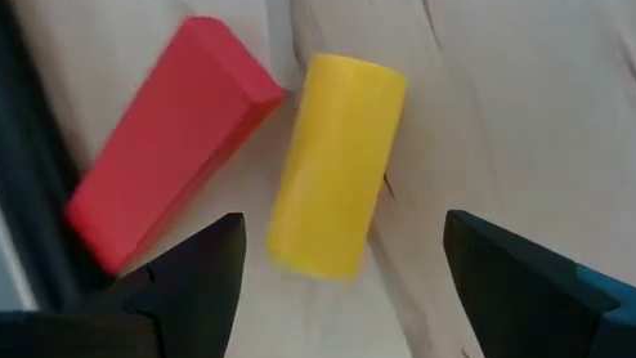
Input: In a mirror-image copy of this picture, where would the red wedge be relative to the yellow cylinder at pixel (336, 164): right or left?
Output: Right
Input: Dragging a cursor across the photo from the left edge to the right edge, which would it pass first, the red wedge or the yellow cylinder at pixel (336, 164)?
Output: The red wedge
